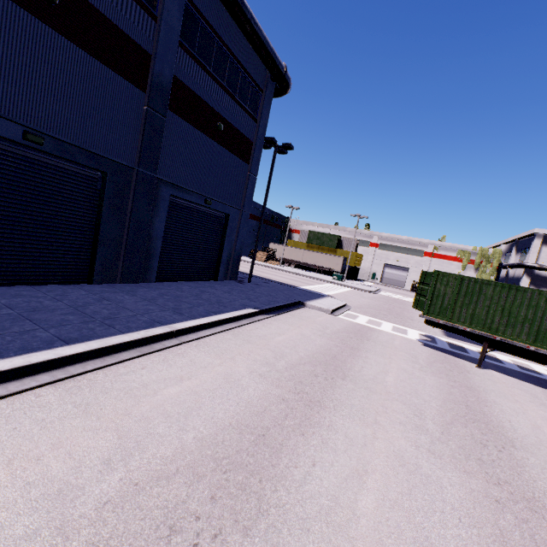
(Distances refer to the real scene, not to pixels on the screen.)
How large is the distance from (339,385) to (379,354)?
4045 mm

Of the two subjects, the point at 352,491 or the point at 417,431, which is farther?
the point at 417,431

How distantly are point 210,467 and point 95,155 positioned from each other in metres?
10.9

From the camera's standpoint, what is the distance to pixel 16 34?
7.58 m

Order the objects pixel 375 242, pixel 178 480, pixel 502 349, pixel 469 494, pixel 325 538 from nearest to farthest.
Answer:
pixel 325 538 → pixel 178 480 → pixel 469 494 → pixel 502 349 → pixel 375 242

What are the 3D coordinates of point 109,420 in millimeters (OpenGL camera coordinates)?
(-2546, -2293, -4254)

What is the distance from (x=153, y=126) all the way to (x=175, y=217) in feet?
14.1

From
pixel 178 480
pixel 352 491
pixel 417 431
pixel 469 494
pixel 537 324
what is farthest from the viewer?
pixel 537 324

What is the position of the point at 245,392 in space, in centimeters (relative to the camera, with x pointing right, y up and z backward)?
(-59, -255, -584)

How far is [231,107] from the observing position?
1559cm

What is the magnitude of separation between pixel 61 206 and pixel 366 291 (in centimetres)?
3206

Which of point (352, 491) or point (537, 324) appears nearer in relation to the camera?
point (352, 491)

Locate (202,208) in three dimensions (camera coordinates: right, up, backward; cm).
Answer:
(-416, 381, -1593)

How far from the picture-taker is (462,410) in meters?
7.14

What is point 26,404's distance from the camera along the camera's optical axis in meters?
4.23

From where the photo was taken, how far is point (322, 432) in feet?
16.5

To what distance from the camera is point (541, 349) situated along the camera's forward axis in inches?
396

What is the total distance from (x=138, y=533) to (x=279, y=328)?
842 centimetres

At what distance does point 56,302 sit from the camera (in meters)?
8.08

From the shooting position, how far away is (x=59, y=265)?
397 inches

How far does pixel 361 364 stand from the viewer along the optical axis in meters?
8.94

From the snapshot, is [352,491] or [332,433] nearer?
[352,491]

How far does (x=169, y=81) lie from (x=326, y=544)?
15.0m
